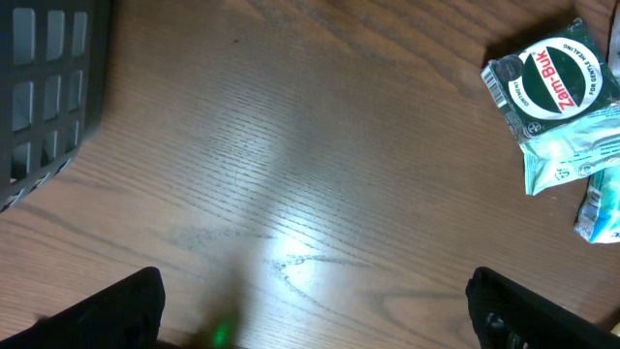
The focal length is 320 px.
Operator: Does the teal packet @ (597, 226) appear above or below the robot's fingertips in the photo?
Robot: above
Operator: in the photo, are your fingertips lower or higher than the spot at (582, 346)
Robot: higher
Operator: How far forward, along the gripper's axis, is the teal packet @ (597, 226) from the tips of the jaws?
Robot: 14.8 centimeters
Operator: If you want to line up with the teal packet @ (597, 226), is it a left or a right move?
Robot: right
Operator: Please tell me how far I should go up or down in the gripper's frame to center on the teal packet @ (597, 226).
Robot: down by 8.3 centimeters
